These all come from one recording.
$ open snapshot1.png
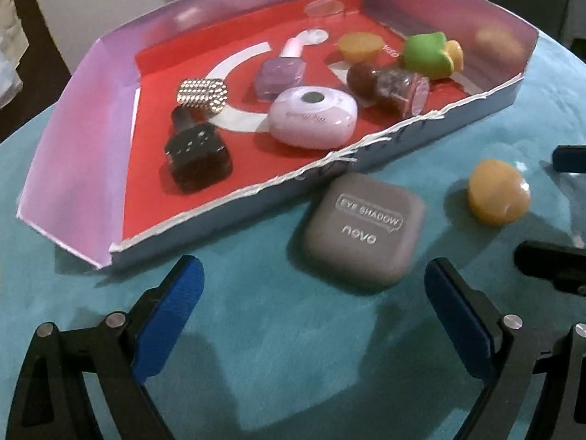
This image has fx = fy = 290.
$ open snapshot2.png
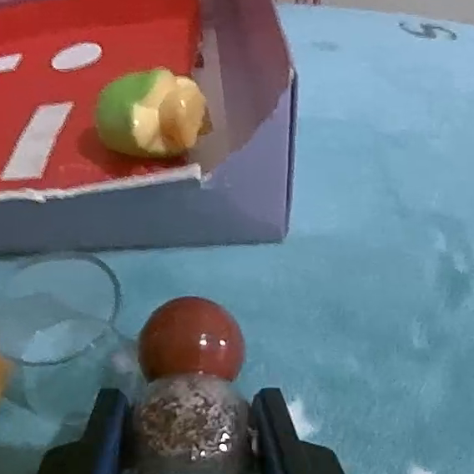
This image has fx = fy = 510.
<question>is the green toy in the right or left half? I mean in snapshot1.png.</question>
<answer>right</answer>
